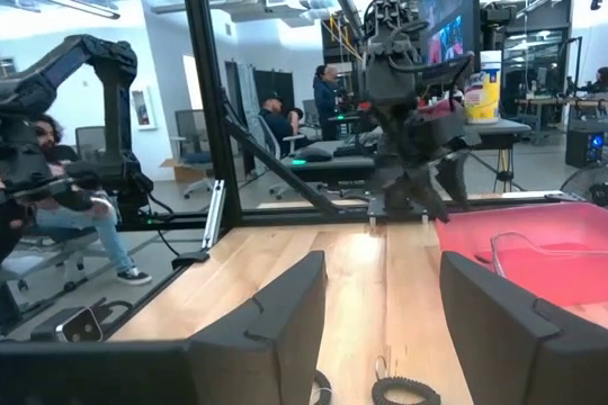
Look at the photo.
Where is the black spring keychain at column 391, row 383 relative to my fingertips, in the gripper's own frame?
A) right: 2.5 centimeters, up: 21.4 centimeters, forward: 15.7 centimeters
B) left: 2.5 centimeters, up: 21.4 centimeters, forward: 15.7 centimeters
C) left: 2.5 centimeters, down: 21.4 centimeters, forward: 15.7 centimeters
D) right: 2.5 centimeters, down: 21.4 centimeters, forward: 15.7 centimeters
D
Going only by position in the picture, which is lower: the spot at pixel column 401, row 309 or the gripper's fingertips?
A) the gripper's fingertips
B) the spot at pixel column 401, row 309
B
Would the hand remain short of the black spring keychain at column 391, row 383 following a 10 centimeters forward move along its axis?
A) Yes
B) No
A
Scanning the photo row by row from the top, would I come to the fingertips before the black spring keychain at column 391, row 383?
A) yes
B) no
A
